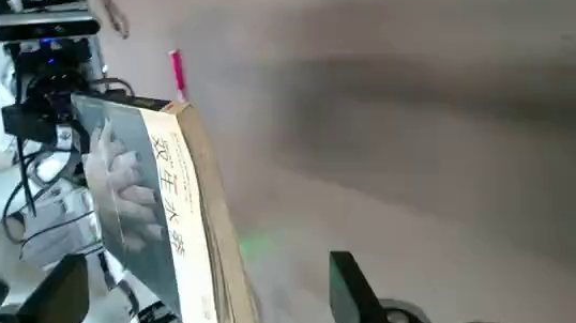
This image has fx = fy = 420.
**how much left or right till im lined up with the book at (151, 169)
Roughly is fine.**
About 5 centimeters left.

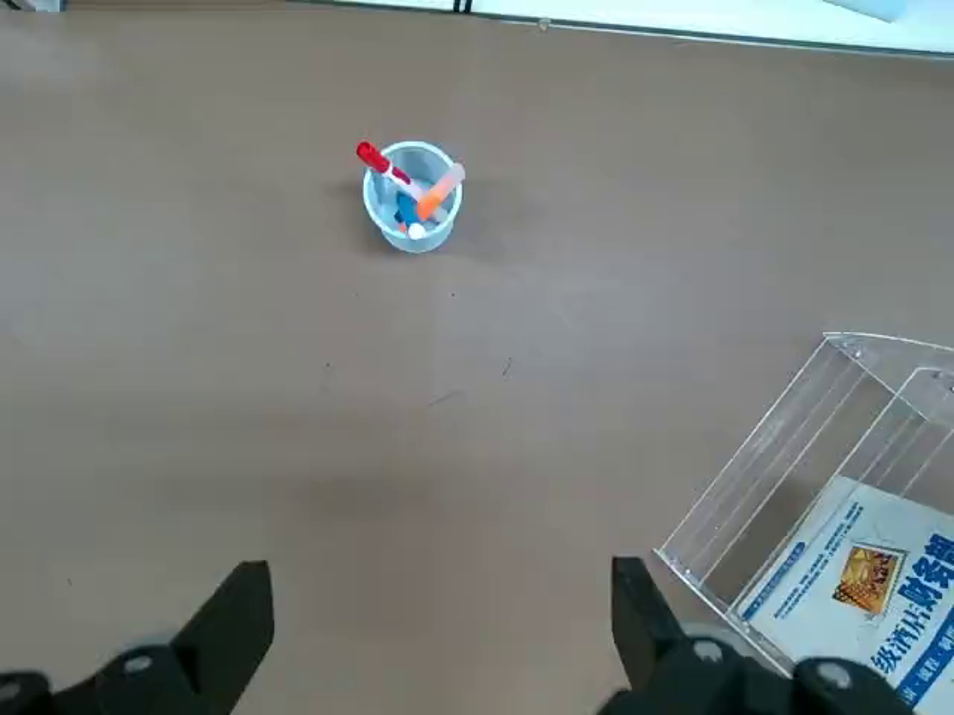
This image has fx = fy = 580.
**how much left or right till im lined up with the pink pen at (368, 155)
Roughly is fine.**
About 9 centimeters left.

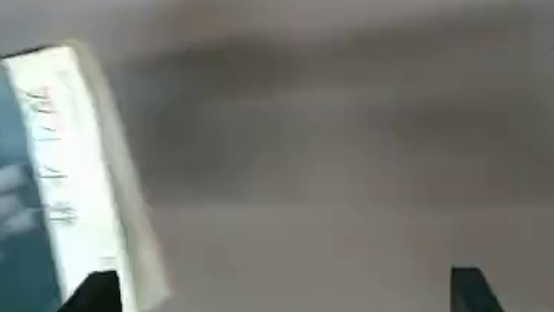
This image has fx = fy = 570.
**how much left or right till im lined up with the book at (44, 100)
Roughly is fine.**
About 16 centimeters left.

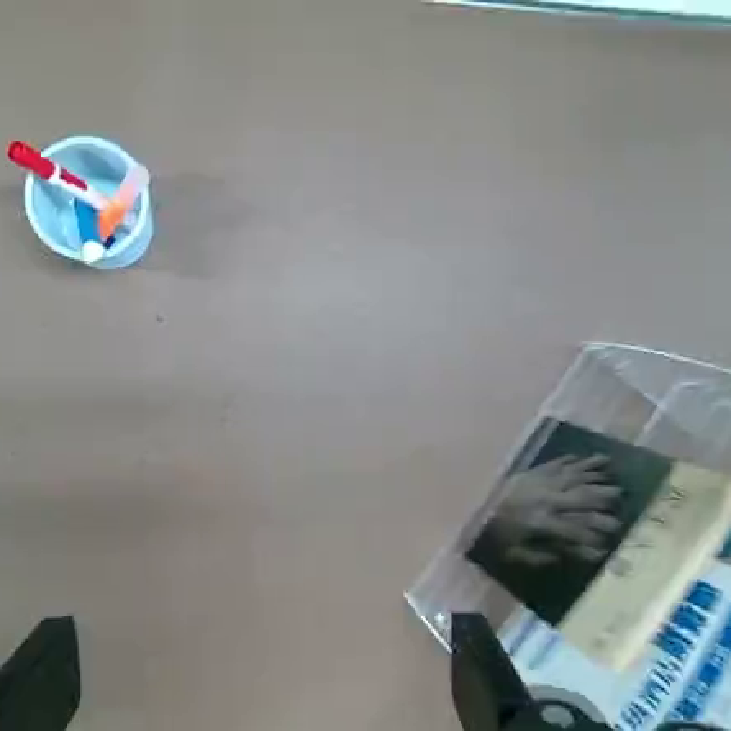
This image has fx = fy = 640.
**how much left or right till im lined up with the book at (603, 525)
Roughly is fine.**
About 25 centimeters right.

